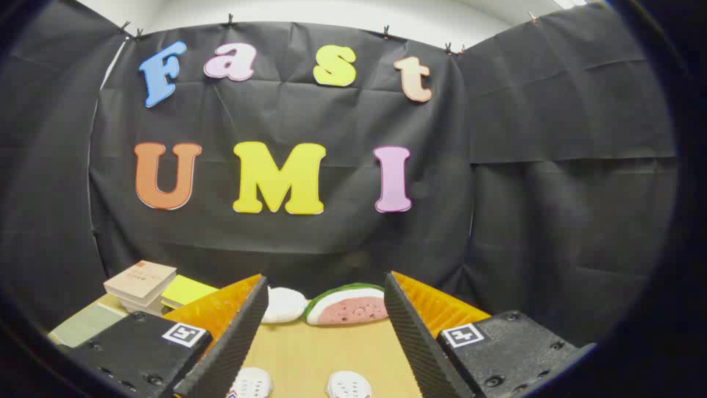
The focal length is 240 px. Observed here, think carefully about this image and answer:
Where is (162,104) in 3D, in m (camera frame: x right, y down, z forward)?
(-0.795, -0.440, 0.673)

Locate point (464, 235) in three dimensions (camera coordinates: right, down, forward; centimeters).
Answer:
(52.8, 20.7, 102.5)

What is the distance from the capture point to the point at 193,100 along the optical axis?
28.08 inches

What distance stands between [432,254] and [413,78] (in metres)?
0.919

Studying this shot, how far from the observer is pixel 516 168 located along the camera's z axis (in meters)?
0.775

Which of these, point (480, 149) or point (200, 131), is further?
point (480, 149)

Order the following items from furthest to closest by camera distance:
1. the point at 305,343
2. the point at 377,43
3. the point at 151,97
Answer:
the point at 377,43
the point at 151,97
the point at 305,343

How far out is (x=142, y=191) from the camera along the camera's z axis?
676mm

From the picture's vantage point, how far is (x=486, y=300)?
2.775 feet

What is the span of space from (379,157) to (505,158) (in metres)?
0.545

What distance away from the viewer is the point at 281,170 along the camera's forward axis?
837 mm

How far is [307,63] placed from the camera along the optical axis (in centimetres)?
81.6

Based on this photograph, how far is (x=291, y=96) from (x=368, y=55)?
0.433 m

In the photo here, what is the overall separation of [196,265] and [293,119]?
2.514ft

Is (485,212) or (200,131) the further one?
(485,212)

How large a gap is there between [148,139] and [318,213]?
2.644 feet

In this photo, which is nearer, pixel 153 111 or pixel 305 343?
pixel 305 343

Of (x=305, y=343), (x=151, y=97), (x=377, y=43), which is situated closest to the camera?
(x=305, y=343)

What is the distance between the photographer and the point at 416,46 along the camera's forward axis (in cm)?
93.2

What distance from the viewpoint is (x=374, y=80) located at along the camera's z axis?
35.25 inches

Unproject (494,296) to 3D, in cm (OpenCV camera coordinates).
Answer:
(62.4, 49.8, 81.3)

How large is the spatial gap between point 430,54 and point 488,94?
1.271 ft

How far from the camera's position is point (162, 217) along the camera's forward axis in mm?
709
